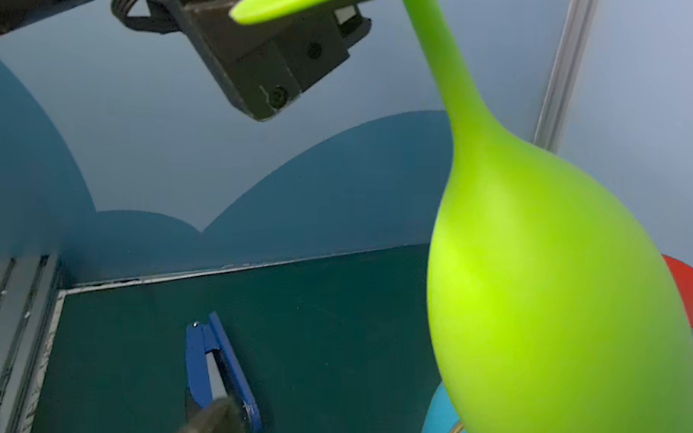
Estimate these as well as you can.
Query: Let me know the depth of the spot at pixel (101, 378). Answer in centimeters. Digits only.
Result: 65.4
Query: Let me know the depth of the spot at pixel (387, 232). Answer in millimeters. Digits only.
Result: 917
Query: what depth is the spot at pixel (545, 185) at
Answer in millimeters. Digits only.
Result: 131
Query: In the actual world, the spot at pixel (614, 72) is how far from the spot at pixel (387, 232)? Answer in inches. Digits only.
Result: 17.9
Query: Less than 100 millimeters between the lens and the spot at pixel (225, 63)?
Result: No.
